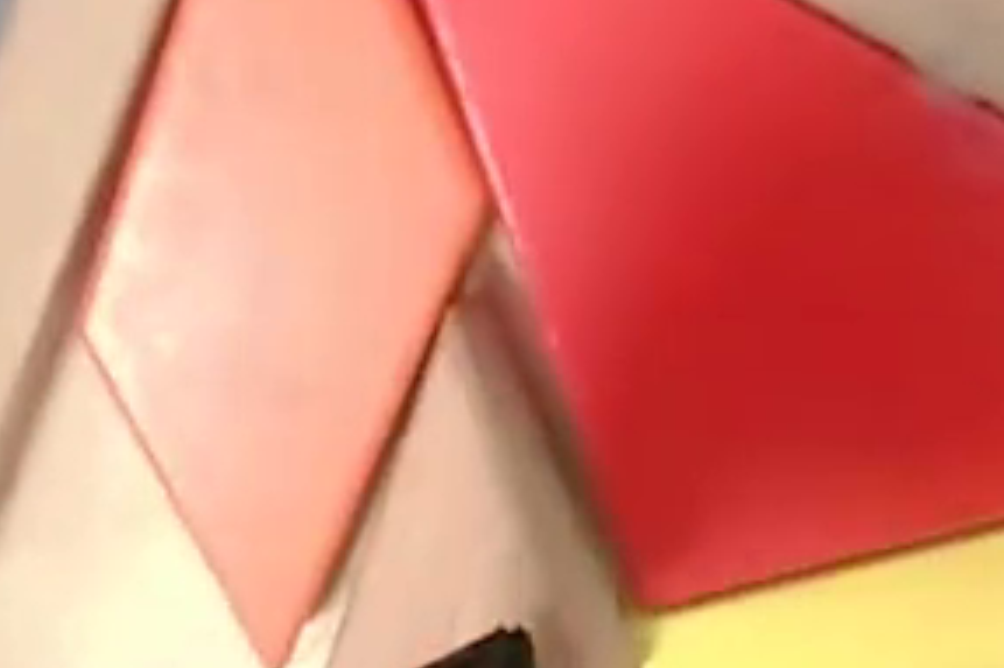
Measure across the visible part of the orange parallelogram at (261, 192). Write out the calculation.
Physical span ≈ 2.8 cm
Edge pixels: (132, 150), (467, 261)
Span in pixels = √((467 - 132)² + (261 - 150)²) = 353 px
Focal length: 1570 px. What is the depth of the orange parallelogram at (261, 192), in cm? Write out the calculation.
Depth = focal length × physical span / span in pixels = 1570 × 2.8 / 353 = 12.5 cm
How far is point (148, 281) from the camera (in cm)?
12.9
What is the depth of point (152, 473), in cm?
14.1
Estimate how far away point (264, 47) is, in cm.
12.1
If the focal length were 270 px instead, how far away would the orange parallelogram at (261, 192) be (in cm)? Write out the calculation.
Depth = focal length × physical span / span in pixels = 270 × 2.8 / 353 = 2.1 cm
